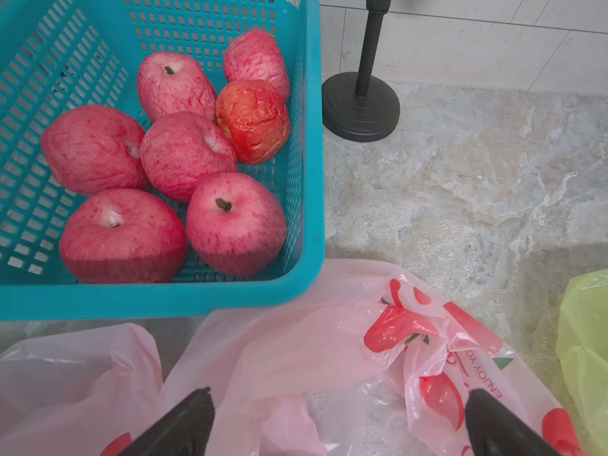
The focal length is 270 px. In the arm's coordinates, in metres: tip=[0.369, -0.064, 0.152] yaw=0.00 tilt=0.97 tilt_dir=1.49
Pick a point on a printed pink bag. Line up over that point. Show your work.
Printed pink bag: at (384, 347)
Where the gripper would land: (322, 396)
Gap right in the picture: about 0.041 m
Gap up in the picture: about 0.028 m
Picture right, in the arm's axes = (cos(yaw), sin(yaw)) = (cos(0.00), sin(0.00)) = (1.000, 0.000)
Picture up, in the arm's axes = (-sin(yaw), cos(yaw)) = (0.000, 1.000)
Move = gap right * picture right + gap up * picture up = 0.041 * (1.000, 0.000) + 0.028 * (0.000, 1.000) = (0.041, 0.028) m
Goal = tip + move = (0.369, -0.064) + (0.041, 0.028) = (0.410, -0.036) m
Length of the move = sqrt(0.041^2 + 0.028^2) = 0.050 m
Lined up before the move (within 0.02 m)? 0.050 >= 0.02, so no
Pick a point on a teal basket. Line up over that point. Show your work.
Teal basket: at (135, 301)
Where the gripper would land: (322, 396)
Gap right in the picture: about -0.101 m
Gap up in the picture: about 0.040 m
Picture right, in the arm's axes = (cos(yaw), sin(yaw)) = (cos(0.00), sin(0.00)) = (1.000, 0.000)
Picture up, in the arm's axes = (-sin(yaw), cos(yaw)) = (0.000, 1.000)
Move = gap right * picture right + gap up * picture up = -0.101 * (1.000, 0.000) + 0.040 * (0.000, 1.000) = (-0.101, 0.040) m
Goal = tip + move = (0.369, -0.064) + (-0.101, 0.040) = (0.268, -0.024) m
Length of the move = sqrt((-0.101)^2 + 0.040^2) = 0.109 m
Lined up before the move (within 0.02 m)? 0.109 >= 0.02, so no
